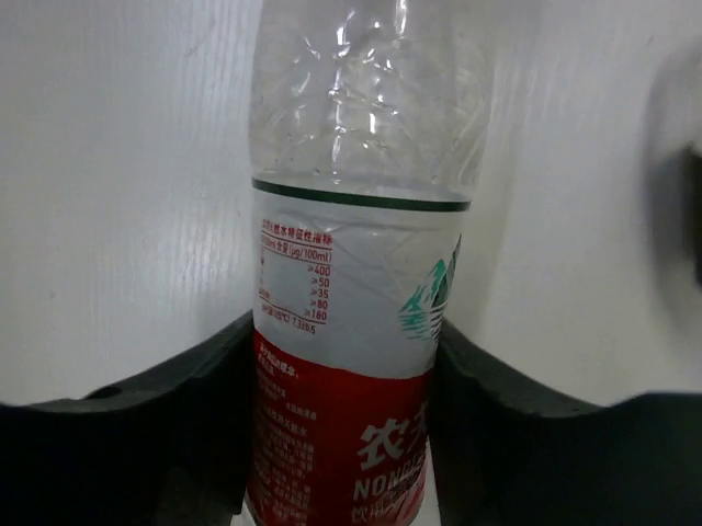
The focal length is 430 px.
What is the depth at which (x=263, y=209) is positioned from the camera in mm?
95

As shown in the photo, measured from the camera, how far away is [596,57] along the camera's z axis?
133 millimetres

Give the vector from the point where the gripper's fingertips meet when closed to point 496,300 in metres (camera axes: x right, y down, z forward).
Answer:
(0.054, -0.004, 0.004)

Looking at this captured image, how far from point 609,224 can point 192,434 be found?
14.0cm

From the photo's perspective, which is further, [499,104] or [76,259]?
[76,259]

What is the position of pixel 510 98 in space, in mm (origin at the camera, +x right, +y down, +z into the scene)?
(48, -52, 138)

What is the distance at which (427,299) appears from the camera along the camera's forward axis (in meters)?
0.096

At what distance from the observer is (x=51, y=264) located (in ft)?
0.532

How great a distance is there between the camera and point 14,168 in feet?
0.507

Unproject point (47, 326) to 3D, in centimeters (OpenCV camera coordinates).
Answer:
(-12.4, 2.6, 16.8)

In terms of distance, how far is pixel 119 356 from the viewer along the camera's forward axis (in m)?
0.170

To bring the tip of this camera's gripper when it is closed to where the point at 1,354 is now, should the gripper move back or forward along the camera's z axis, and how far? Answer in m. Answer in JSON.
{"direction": "forward", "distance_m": 0.024}

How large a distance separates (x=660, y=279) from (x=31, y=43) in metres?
0.230

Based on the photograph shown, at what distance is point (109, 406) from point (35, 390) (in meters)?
0.153

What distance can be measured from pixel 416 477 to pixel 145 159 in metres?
0.135

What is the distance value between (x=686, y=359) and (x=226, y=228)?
172 mm

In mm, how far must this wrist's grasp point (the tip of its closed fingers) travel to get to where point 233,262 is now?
45

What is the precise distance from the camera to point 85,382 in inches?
6.82

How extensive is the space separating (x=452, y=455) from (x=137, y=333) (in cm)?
13.2

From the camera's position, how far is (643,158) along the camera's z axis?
139 millimetres

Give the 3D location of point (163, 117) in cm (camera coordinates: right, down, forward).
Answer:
(-6.8, -4.9, 14.7)

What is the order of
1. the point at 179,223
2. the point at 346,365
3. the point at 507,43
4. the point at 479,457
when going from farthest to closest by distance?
the point at 179,223 > the point at 507,43 > the point at 346,365 > the point at 479,457

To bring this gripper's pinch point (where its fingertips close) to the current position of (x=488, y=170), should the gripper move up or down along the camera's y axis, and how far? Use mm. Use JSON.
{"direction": "up", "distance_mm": 49}

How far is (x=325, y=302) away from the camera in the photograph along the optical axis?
0.092 meters

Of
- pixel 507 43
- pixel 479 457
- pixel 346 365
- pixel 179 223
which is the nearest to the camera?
pixel 479 457

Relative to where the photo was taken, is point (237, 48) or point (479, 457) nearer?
point (479, 457)
